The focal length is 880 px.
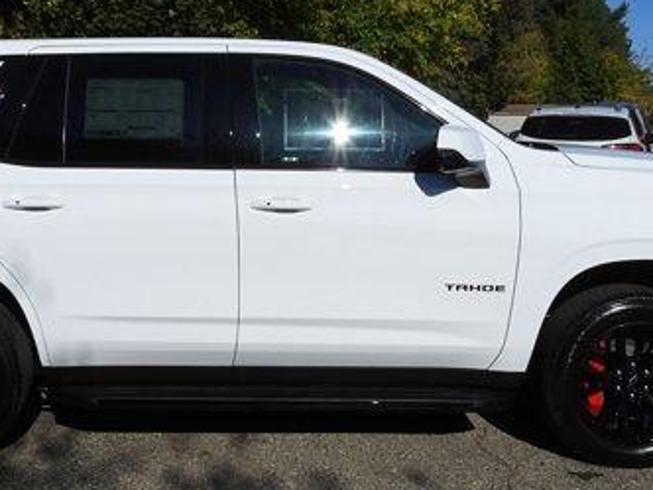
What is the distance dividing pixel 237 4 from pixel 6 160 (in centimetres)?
1274

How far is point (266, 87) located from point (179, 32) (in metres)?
10.6

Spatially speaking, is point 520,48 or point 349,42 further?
point 520,48

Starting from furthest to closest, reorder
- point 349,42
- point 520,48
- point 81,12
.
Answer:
point 520,48 > point 349,42 > point 81,12

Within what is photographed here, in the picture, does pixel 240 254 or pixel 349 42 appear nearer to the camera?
pixel 240 254

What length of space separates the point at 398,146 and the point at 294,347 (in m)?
0.98

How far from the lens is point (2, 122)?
3738mm

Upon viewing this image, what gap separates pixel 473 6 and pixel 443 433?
23.8 meters

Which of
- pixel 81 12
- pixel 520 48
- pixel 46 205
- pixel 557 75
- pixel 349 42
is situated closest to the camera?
pixel 46 205

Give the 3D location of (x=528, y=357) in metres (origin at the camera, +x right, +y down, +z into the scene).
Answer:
(0.87, 0.49, 3.98)

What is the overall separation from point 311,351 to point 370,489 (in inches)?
24.9

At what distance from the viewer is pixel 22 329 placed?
3.80 m

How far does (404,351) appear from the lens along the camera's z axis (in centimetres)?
387

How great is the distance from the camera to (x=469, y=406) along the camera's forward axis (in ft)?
12.9

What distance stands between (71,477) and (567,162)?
2.56 meters

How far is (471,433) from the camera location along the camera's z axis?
4.50 m

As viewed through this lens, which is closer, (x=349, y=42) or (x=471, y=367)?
(x=471, y=367)

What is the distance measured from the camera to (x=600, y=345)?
4.03 meters

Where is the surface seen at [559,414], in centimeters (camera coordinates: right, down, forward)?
(102, 74, 405)

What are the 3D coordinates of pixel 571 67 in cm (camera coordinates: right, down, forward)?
(2083, -1523, 7838)

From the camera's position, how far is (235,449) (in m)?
4.15

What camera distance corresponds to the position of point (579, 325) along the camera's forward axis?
3944 mm

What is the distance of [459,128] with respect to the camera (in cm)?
370
